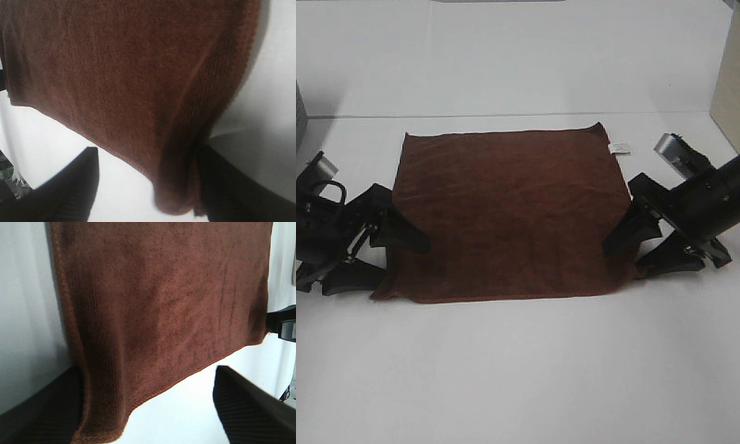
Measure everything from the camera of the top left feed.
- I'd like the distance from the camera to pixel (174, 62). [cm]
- 13 cm
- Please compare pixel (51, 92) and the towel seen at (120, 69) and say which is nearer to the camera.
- the towel seen at (120, 69)
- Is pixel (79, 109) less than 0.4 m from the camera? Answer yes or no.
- yes
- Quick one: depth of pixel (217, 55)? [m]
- 0.12 m
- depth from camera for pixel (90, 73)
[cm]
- 19 cm
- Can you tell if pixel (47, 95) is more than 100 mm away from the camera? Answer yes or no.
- yes
